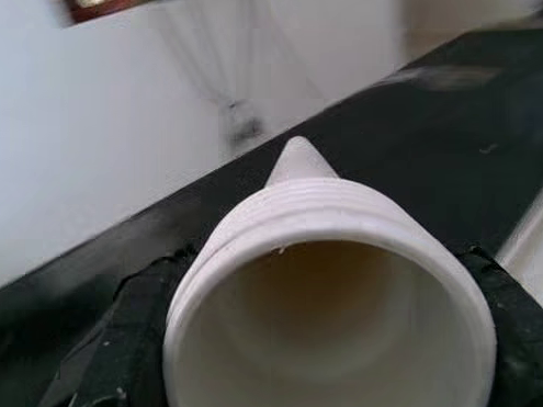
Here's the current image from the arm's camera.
Q1. Find the distance between the spot at pixel (x=478, y=266) and the camera.
A1. Approximately 7.6 centimeters

Q2. What's the distance from my viewpoint to the spot at pixel (x=305, y=195)?
A2. Approximately 7.2 centimeters

Q3. What depth does the camera see the spot at pixel (x=484, y=325) at?
A3. Approximately 6.2 centimeters

Q4. Depth of the spot at pixel (x=60, y=389) from the viewer?
A4. Approximately 5.9 centimeters

Q5. The spot at pixel (x=379, y=349) vs the spot at pixel (x=473, y=361): is the first one nearer the camera? Write 1 for yes and 0 for no.
A5. 0

